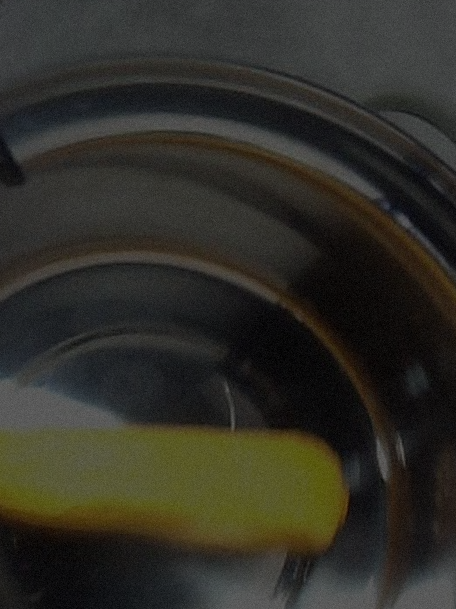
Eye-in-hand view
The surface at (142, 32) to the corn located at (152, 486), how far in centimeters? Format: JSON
{"value_cm": 25.2}
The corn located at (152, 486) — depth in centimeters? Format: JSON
{"value_cm": 23.7}
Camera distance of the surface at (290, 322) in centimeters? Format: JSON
{"value_cm": 30.4}
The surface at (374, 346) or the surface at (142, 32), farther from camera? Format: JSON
{"value": "surface at (142, 32)"}
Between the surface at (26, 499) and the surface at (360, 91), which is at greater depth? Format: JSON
{"value": "surface at (360, 91)"}
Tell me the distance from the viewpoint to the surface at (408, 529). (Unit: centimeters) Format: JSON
{"value_cm": 27.1}
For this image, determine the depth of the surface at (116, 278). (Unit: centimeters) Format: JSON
{"value_cm": 30.0}
